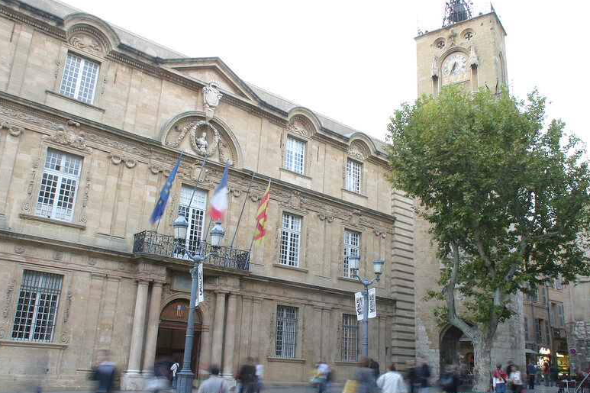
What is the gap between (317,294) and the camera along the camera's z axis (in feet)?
77.8

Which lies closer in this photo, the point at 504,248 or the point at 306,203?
the point at 504,248

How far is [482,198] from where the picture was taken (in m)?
19.8

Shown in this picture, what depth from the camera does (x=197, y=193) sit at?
21.5 metres

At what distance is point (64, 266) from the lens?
17.4 meters

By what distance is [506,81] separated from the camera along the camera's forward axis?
3410 centimetres

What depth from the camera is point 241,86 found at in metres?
23.8

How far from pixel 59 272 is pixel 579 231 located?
20.3m

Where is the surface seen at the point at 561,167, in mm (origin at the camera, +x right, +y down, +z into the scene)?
(10226, -1111, 19416)

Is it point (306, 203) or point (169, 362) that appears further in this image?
point (306, 203)

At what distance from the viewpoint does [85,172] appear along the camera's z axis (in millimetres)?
18748

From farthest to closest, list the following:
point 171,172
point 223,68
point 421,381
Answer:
point 223,68
point 171,172
point 421,381

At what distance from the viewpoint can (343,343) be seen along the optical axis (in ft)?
79.5

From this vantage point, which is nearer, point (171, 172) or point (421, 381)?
point (421, 381)

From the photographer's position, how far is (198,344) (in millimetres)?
20615

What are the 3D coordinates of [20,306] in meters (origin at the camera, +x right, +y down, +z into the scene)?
(-8.76, 3.53, 16.60)

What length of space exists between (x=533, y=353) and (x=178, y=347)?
22321mm

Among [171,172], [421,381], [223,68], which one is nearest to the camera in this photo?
[421,381]

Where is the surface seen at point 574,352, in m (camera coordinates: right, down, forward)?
(18.26, 10.17, 32.63)

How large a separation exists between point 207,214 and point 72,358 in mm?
7472

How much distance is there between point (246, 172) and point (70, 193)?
723 centimetres

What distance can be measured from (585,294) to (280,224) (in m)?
22.6

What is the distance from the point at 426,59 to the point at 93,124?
23.9m
